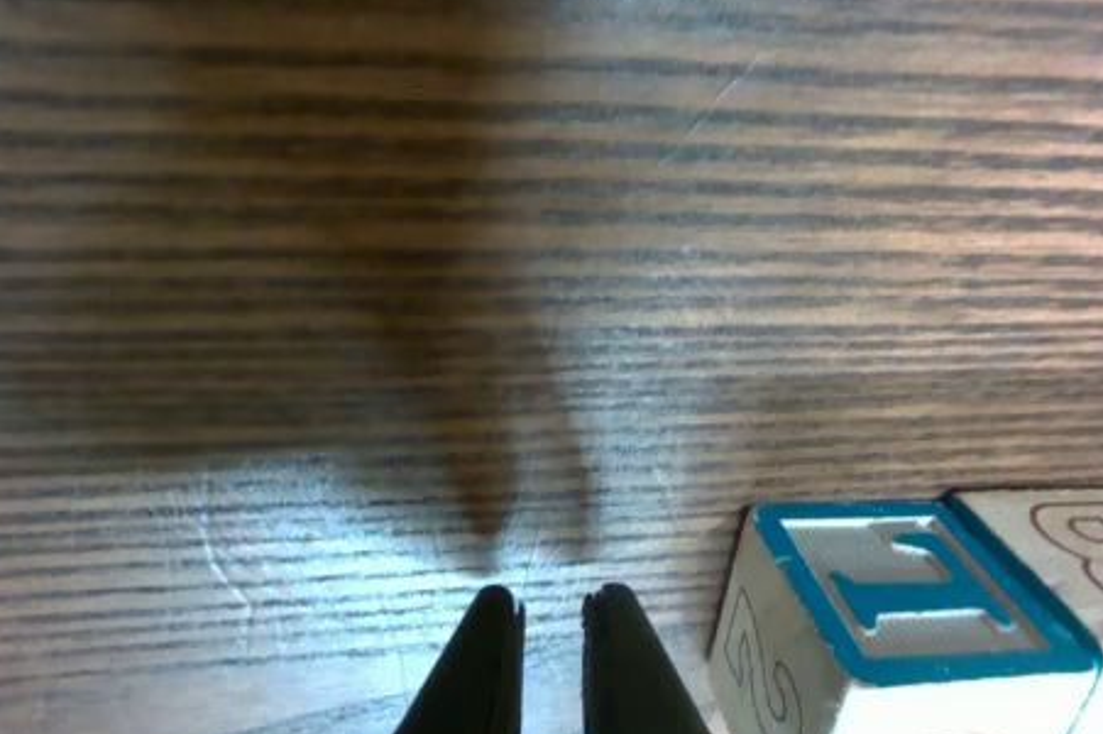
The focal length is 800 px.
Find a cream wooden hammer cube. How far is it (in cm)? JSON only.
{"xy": [901, 666], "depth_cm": 8.2}
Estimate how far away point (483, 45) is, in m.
0.075
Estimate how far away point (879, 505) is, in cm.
10.7
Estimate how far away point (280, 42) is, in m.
0.072
